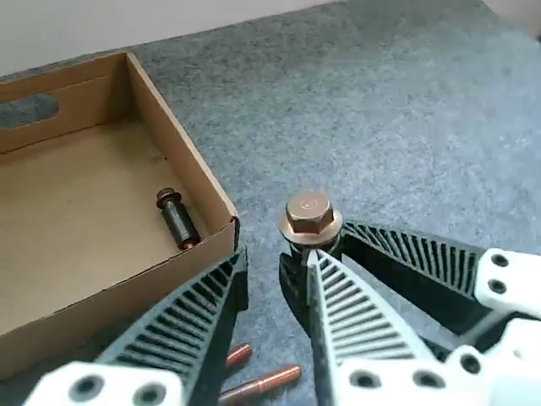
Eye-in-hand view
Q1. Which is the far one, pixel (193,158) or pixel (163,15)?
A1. Pixel (163,15) is deeper.

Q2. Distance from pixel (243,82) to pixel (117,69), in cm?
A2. roughly 14.2 centimetres

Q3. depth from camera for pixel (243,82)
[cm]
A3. 44.0 centimetres.

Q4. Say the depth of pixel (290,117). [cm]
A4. Somewhere near 40.8 centimetres.

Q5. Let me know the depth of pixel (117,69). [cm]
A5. The camera is 35.1 centimetres from pixel (117,69).

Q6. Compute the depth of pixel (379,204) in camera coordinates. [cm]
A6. 34.9 centimetres or so.

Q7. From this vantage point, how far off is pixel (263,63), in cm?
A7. I'd estimate 46.5 centimetres.

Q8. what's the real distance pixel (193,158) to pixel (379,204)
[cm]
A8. Just about 17.4 centimetres.

